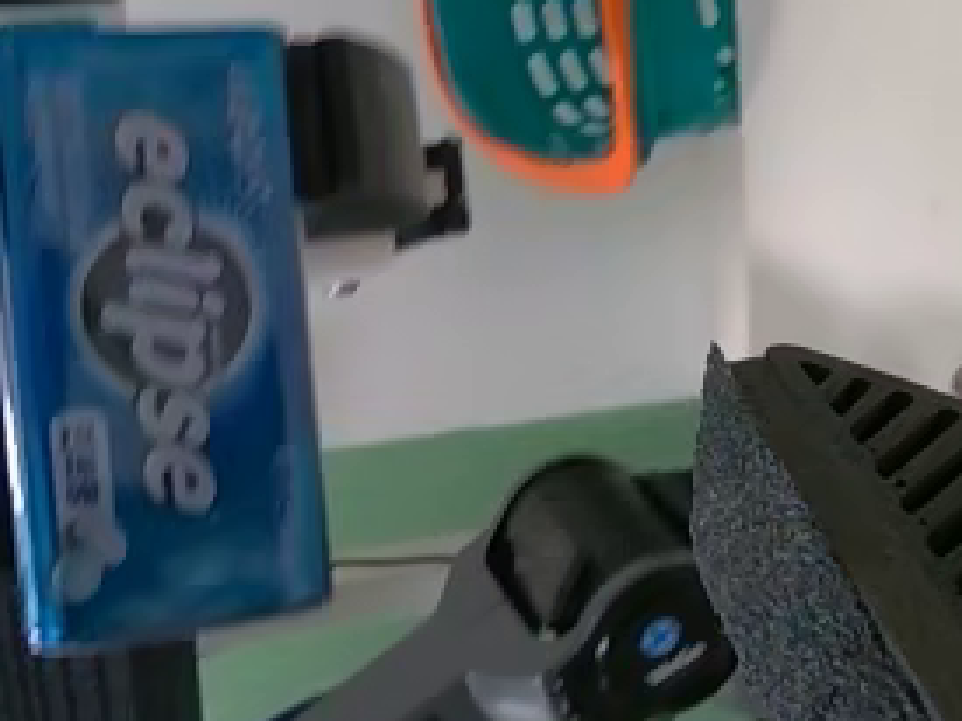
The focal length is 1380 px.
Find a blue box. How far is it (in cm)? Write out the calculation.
Position in the image: (148, 197)
Endpoints: (129, 32), (178, 635)
Span in the image = sqrt((178 - 129)**2 + (635 - 32)**2) = 605 px
Actual span ~ 7.6 cm
Depth = focal length * actual span / span in the image = 1380 * 7.6 / 605 = 17.3 cm
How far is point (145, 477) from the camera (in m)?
0.173
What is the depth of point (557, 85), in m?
0.830
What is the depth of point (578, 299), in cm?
92.3
